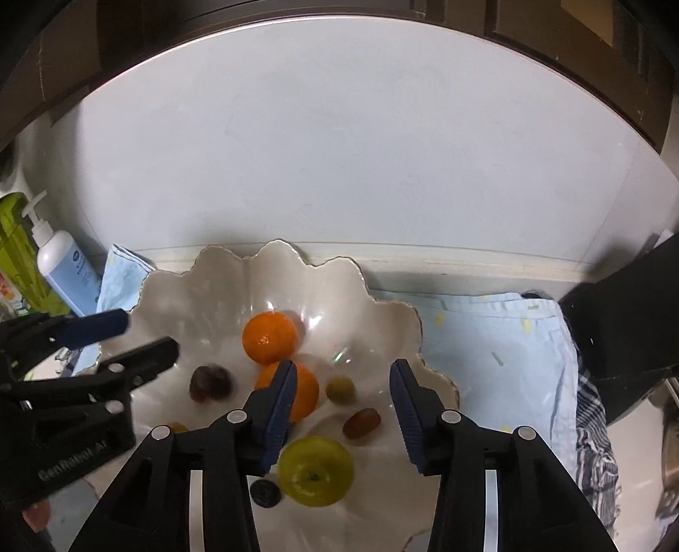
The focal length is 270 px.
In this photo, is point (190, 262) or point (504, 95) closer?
point (504, 95)

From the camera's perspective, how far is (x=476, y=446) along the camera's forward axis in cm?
6.0

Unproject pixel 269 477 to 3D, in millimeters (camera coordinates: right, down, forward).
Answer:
(-51, 141, 144)

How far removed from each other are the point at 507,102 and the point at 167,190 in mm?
277

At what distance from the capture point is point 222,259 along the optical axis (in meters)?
0.22

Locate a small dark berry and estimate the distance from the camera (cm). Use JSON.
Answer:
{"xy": [265, 493], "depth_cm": 13.0}

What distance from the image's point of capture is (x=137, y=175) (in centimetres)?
17.5

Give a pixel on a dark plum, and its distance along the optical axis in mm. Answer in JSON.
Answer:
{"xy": [210, 382], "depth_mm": 189}

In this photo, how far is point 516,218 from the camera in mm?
205

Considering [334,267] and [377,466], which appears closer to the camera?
[377,466]

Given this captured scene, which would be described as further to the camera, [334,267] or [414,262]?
[414,262]

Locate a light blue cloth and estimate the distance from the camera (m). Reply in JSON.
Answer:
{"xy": [491, 342], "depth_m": 0.217}

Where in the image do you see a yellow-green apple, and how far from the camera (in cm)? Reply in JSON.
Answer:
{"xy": [316, 470], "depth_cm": 12.1}

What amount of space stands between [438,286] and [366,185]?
12.4 cm

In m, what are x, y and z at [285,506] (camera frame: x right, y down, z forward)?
(-0.039, 0.159, 0.131)

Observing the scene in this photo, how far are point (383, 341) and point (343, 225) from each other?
10.2cm

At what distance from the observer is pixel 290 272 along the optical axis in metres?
0.22

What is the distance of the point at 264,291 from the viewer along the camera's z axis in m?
0.23

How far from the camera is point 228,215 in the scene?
21.6 centimetres

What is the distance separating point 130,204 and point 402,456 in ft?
1.02

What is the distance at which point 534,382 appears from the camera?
187mm
